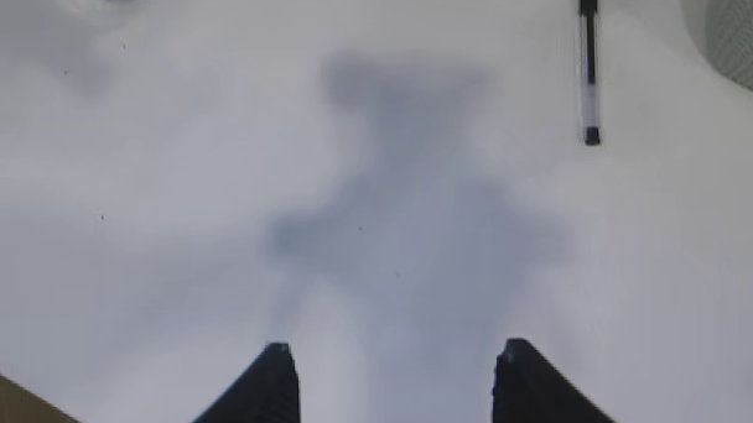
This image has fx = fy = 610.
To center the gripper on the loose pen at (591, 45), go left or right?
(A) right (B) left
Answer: (A) right
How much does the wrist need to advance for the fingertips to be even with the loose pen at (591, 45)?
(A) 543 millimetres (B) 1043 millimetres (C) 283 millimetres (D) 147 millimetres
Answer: (C) 283 millimetres
